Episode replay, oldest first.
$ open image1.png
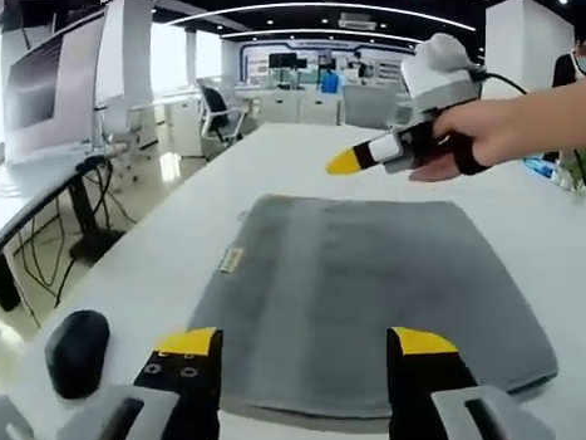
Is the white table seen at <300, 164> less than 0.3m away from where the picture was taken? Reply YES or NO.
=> NO
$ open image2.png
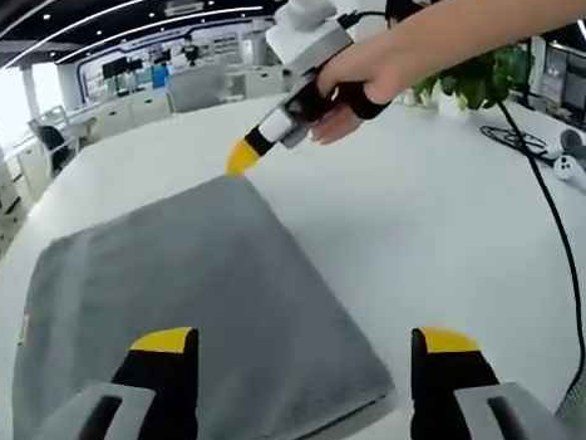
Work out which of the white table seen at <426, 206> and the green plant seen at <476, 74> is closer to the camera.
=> white table
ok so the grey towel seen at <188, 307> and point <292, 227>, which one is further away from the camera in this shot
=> point <292, 227>
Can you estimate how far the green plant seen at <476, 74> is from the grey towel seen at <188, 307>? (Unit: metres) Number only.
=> 0.796
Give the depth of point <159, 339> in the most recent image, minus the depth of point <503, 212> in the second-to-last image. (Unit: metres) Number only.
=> -0.318
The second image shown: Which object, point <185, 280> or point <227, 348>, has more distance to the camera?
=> point <185, 280>
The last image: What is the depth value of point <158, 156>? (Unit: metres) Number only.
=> 0.551
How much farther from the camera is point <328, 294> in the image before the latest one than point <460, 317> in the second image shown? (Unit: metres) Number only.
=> 0.083
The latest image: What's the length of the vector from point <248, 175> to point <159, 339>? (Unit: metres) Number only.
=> 0.349
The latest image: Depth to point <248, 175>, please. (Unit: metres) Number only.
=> 0.420
